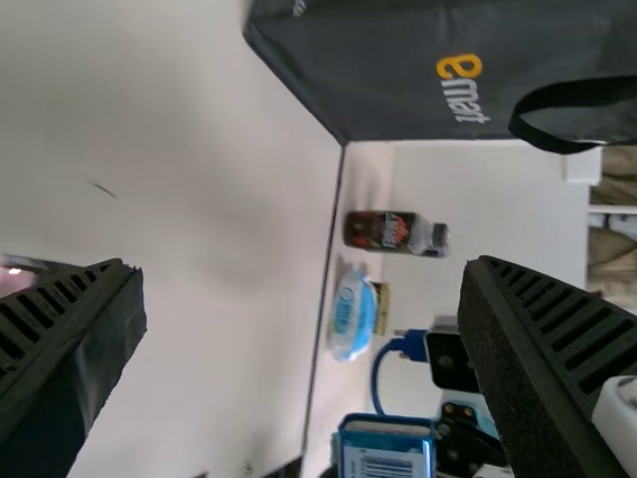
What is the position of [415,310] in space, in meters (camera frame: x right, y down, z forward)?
(0.203, 0.149, 0.909)

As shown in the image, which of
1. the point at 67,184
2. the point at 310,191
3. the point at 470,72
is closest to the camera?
the point at 67,184

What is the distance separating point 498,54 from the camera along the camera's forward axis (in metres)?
0.393

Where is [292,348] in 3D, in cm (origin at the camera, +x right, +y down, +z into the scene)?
(-3.5, 14.9, 59.7)

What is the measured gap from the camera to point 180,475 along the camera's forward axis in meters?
0.409

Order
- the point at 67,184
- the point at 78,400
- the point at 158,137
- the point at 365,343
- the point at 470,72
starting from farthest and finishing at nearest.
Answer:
the point at 365,343, the point at 470,72, the point at 158,137, the point at 67,184, the point at 78,400

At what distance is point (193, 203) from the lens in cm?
39.6

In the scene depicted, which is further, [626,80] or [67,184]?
[626,80]

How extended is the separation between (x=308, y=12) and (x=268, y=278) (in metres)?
0.291

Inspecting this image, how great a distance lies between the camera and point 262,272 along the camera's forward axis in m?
0.511

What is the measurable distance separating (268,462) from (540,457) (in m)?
0.552

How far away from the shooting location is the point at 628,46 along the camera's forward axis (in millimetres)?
343

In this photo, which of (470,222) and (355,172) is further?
(470,222)

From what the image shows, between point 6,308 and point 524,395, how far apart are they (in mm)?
100

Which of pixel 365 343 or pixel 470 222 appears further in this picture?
pixel 470 222

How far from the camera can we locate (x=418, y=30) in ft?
1.292

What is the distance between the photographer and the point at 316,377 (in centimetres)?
67.4

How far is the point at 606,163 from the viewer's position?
42.07 inches

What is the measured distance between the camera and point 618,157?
41.50 inches

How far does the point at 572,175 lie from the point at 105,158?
810 mm

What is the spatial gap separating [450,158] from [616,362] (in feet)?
2.961

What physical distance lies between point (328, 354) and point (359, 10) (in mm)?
505

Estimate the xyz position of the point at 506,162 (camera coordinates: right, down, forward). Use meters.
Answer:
(0.384, -0.155, 0.875)
